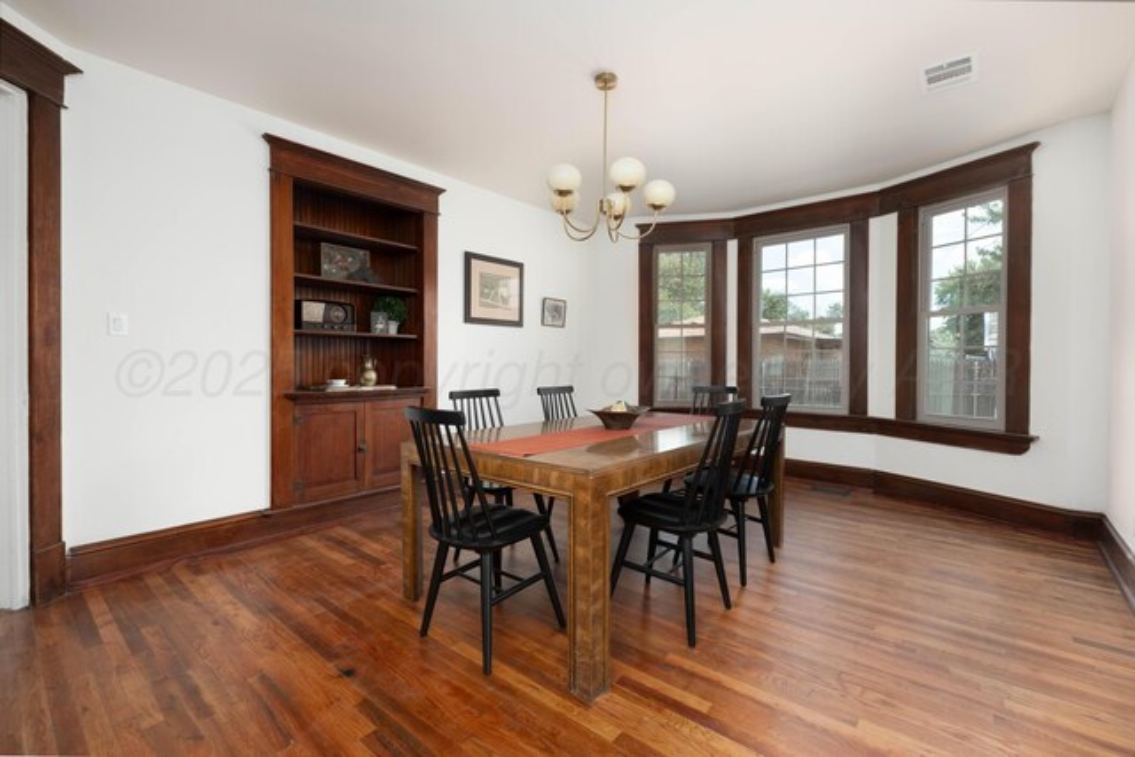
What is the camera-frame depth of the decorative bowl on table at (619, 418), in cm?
284.0
